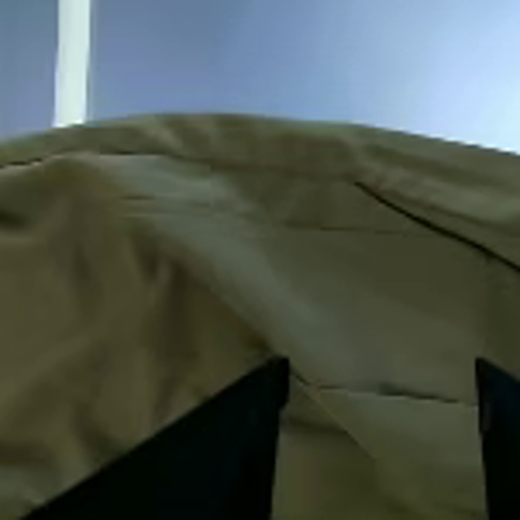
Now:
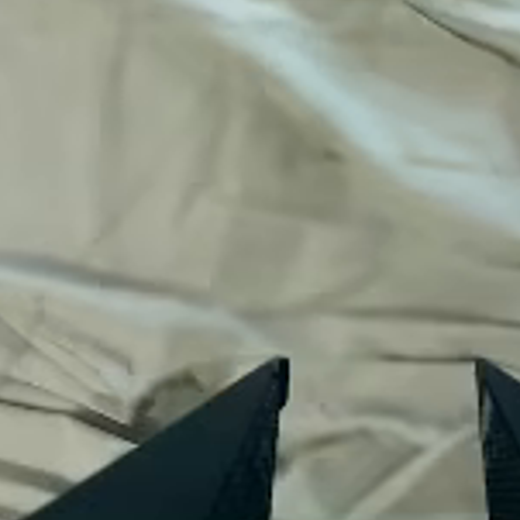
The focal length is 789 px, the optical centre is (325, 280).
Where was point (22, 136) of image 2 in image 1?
out of view
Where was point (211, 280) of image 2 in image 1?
hidden
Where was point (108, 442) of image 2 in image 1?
out of view
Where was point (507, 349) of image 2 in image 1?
out of view
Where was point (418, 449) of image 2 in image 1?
out of view
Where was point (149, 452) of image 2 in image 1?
on the gripper
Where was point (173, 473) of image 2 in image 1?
on the gripper
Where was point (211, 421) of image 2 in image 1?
on the gripper
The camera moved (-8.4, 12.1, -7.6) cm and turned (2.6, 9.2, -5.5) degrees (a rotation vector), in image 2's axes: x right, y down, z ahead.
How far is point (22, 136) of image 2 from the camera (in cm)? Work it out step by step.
In image 1: out of view, so can't triangulate
Depth by eye ≈ 50.2 cm
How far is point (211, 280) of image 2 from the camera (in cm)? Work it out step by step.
In image 1: hidden, so can't triangulate
Depth by eye ≈ 45.8 cm
